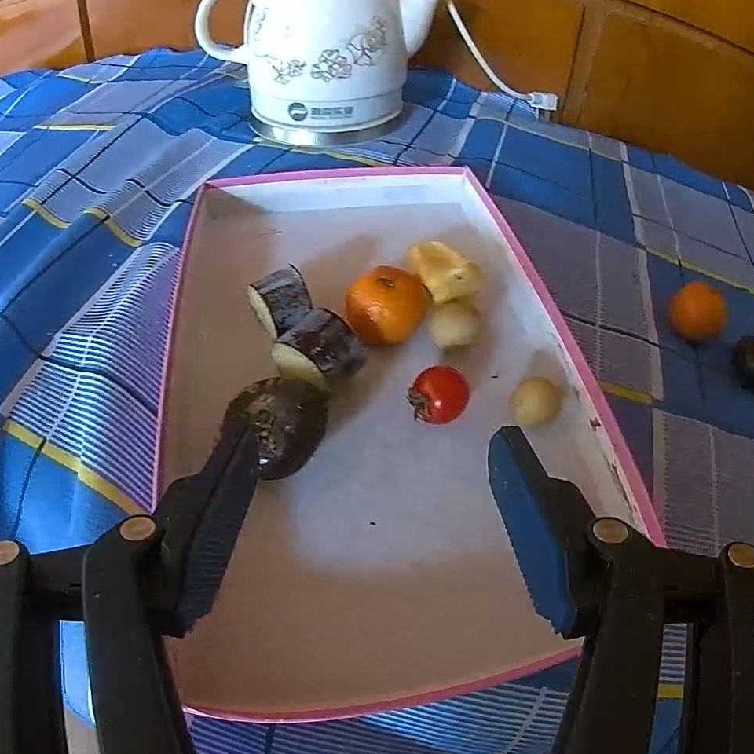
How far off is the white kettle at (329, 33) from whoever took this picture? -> 34.8 centimetres or so.
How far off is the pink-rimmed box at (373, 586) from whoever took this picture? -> 16.4 centimetres or so.
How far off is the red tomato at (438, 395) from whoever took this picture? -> 20.4 centimetres or so.
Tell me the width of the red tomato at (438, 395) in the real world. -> I'd estimate 2.7 centimetres.
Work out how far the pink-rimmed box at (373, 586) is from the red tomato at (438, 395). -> Close to 8.5 centimetres.
